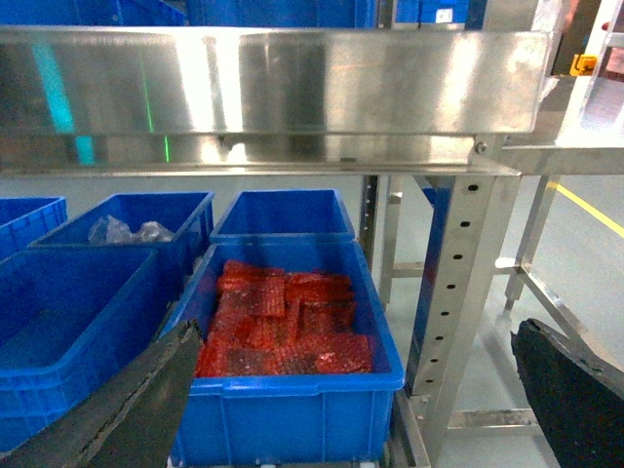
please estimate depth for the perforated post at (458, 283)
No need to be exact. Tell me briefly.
Its depth is about 53 centimeters.

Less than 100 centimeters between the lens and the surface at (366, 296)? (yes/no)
yes

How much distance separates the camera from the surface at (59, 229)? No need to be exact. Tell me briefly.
That's 101 centimeters.

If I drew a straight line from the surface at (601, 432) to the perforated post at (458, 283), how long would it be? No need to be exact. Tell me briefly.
I get 48 centimeters.

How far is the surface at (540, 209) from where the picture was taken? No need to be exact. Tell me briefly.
120 centimeters.

